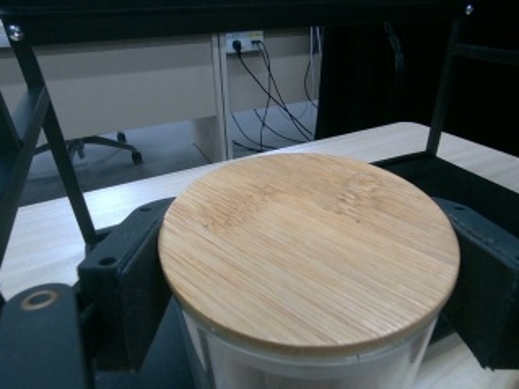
Give me the range from the camera to the bamboo lid. Answer in metres.
0.067
Before I pick it up, is the bamboo lid wider than 0.1 m? Yes or no?
no
